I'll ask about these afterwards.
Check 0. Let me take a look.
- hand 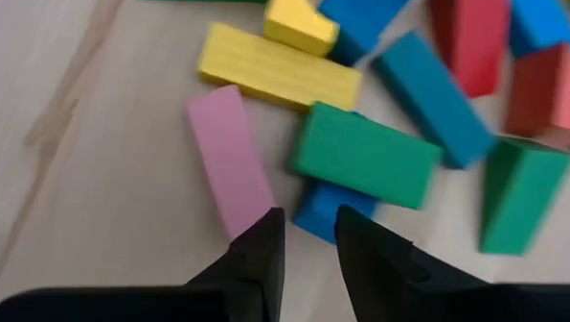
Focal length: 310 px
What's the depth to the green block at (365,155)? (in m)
0.129 metres from the camera.
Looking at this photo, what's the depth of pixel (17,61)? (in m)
0.136 metres, roughly.
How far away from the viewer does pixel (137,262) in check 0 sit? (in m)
0.140 metres, roughly.
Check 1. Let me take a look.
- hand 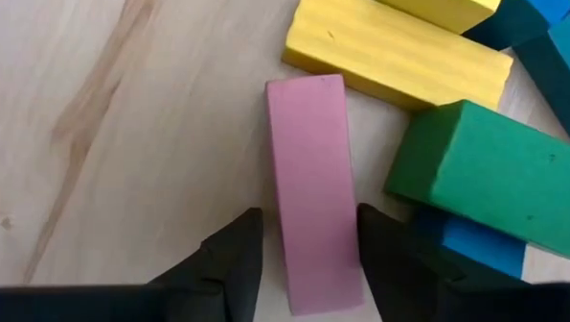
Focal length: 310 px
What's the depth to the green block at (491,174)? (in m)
Roughly 0.085 metres from the viewpoint.
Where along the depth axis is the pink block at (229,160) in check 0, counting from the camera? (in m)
It's about 0.135 metres away.
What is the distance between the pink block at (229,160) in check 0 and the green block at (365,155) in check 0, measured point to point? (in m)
It comes to 0.058 metres.
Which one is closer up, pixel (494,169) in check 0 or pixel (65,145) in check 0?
Looks like pixel (65,145) in check 0.
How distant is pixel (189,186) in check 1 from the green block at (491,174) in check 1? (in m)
Close to 0.092 metres.
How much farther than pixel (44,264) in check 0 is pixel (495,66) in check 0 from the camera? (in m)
Roughly 0.029 metres.
